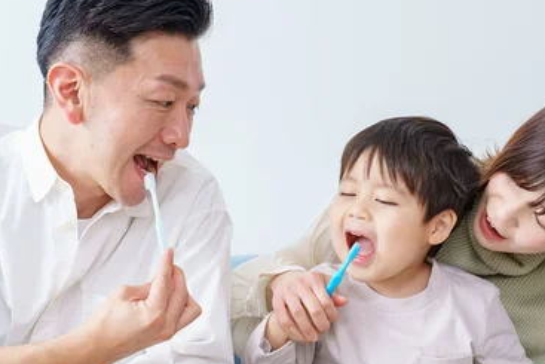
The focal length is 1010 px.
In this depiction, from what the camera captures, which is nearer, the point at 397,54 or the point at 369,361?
the point at 369,361

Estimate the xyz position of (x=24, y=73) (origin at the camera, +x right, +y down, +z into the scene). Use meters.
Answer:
(-0.51, -0.22, 2.13)

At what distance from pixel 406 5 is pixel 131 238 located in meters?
0.93

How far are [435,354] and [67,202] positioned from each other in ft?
1.90

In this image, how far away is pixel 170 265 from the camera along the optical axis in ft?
4.02

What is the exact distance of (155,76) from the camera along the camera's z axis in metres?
1.40

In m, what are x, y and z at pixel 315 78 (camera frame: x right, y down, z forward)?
(0.09, -0.22, 2.14)

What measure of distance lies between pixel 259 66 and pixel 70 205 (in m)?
0.79

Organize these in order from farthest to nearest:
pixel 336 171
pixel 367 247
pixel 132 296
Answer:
pixel 336 171 > pixel 367 247 > pixel 132 296

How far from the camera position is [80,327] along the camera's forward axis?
1.25m

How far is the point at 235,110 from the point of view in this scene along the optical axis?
2.14 metres

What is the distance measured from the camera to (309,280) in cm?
146

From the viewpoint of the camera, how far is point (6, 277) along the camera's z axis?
1411 millimetres

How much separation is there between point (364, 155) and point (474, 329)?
1.03 feet

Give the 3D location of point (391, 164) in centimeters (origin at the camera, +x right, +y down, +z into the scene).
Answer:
(18, -3, 150)

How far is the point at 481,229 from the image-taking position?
1.57 metres

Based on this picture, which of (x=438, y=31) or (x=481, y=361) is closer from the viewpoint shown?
(x=481, y=361)

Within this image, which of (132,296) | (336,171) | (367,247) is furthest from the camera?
(336,171)

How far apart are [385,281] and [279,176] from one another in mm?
627

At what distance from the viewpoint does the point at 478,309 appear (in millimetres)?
1542

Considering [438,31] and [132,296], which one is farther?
[438,31]

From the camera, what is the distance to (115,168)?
143 cm

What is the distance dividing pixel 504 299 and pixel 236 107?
757 millimetres
